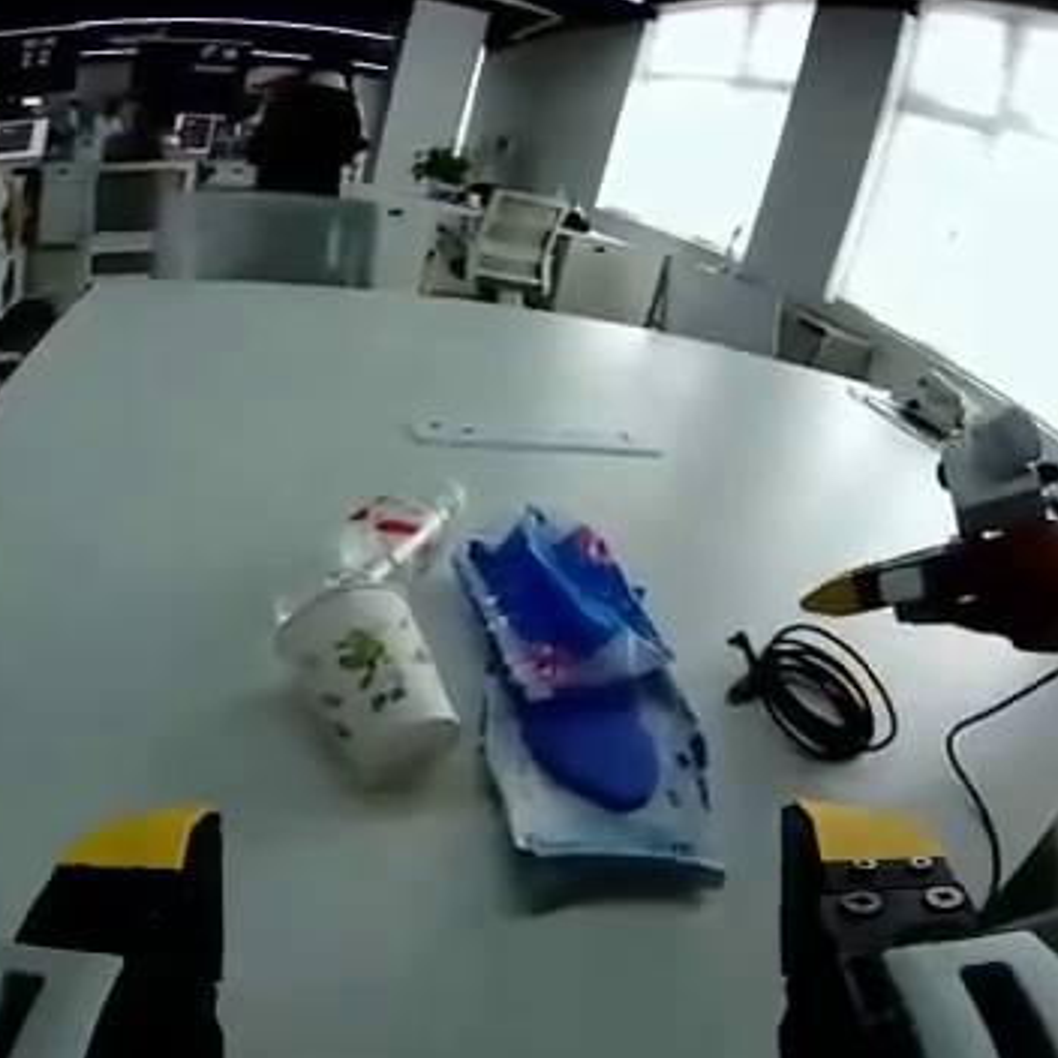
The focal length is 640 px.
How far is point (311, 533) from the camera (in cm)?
43.5
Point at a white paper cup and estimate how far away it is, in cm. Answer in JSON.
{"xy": [353, 647], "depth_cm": 28.0}
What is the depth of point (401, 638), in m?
0.290
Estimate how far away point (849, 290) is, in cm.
256.2
